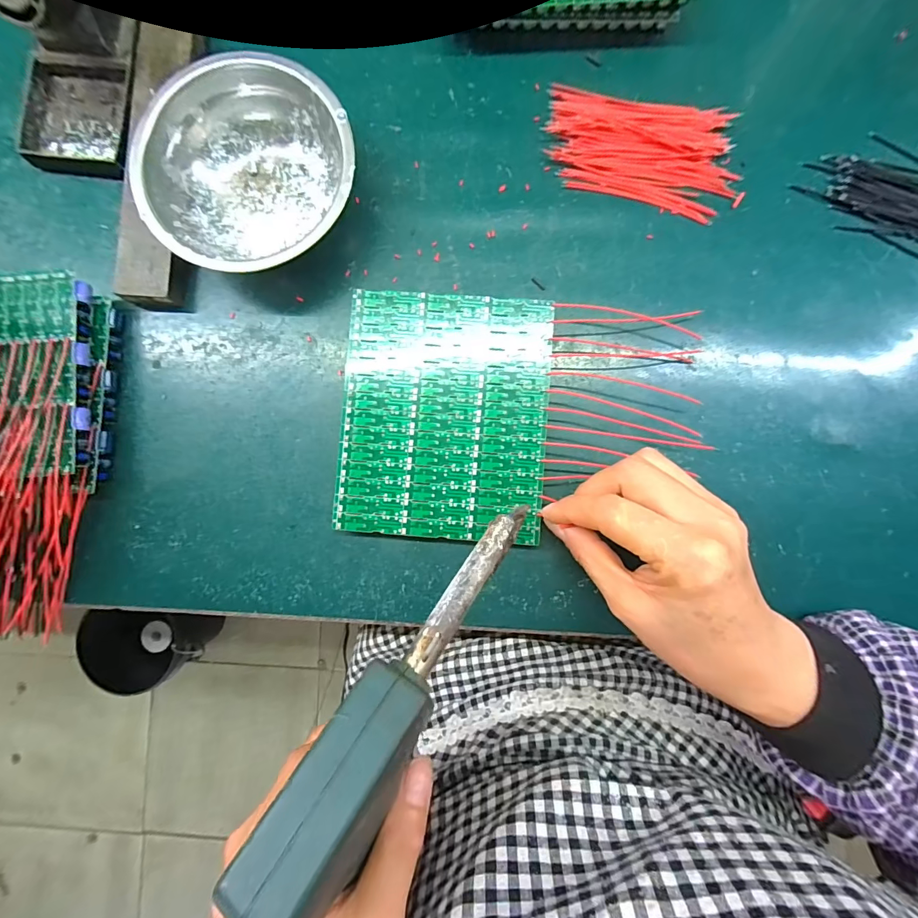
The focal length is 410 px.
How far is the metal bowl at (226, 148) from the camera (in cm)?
25.8
